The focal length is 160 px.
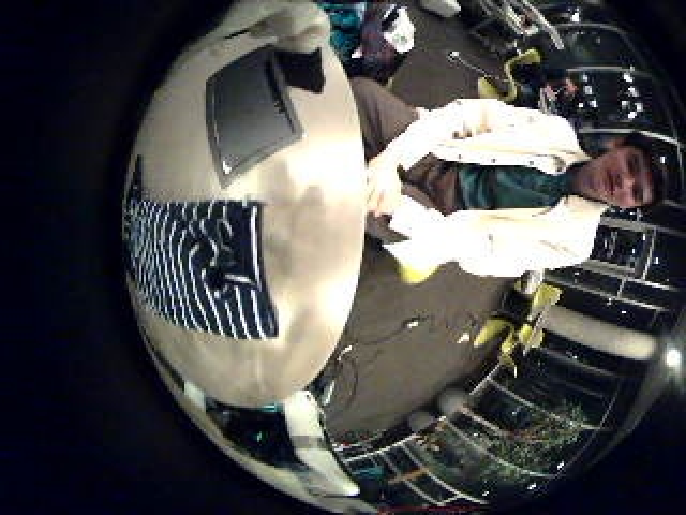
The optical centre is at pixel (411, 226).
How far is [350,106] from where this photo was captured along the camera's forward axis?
0.202 metres

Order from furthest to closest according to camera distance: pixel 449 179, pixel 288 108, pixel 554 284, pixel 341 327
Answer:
pixel 554 284, pixel 449 179, pixel 341 327, pixel 288 108

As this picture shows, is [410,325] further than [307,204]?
Yes

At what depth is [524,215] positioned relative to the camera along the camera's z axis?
1.220ft

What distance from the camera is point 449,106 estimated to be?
1.321 feet

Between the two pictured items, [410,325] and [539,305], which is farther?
[539,305]

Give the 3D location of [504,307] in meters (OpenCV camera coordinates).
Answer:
(1.634, 1.418, 2.390)

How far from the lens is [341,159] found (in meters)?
0.210

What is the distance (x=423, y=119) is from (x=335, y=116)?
30.5cm

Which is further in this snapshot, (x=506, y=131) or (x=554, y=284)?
(x=554, y=284)

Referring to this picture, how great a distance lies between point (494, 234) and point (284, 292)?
47.7 cm

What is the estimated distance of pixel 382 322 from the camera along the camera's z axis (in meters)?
1.147

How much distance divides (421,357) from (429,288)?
2.868 ft

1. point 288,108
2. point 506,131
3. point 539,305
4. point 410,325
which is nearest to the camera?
point 288,108

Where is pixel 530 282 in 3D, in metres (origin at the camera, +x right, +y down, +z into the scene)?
(2.373, 1.101, 2.652)

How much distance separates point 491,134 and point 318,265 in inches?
19.99

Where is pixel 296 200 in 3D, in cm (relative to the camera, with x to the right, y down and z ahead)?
(-15.1, -3.5, 18.4)

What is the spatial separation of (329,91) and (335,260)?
0.848 feet

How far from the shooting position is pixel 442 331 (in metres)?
1.553

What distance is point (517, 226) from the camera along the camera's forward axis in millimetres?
387

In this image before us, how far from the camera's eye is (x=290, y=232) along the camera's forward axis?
183 mm

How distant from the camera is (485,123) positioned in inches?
15.11

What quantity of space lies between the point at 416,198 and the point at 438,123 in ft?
0.737
